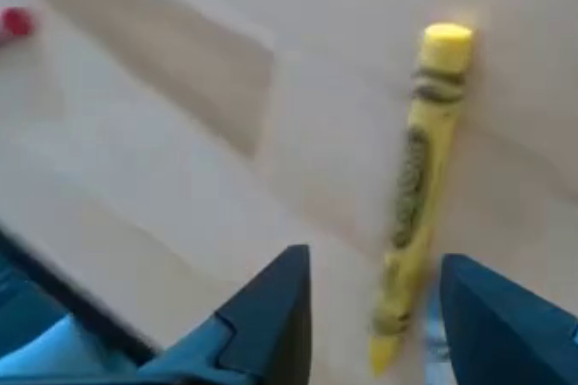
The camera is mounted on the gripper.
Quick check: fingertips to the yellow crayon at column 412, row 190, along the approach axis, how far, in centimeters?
1.4
